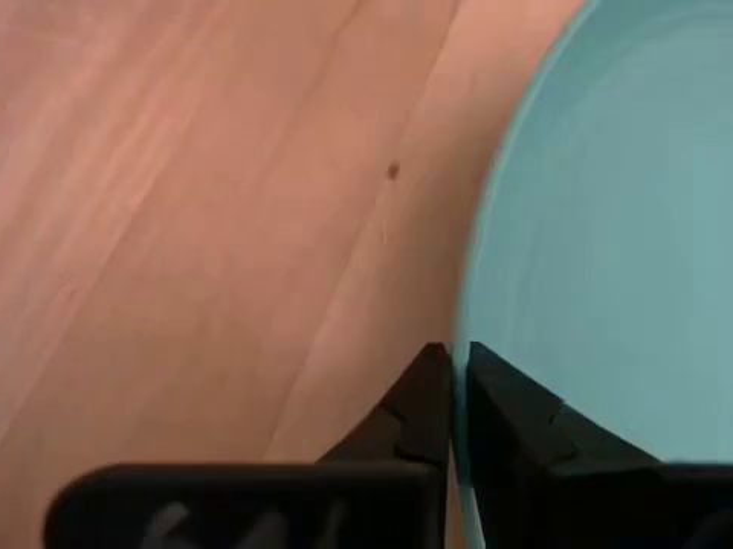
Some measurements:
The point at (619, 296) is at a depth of 0.125 m.
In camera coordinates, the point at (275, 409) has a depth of 0.110 m.
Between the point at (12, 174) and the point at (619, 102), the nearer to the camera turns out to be the point at (12, 174).
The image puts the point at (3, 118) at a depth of 0.102 m.
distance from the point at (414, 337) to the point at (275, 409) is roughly 0.038 m
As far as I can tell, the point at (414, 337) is 0.124 m from the camera.
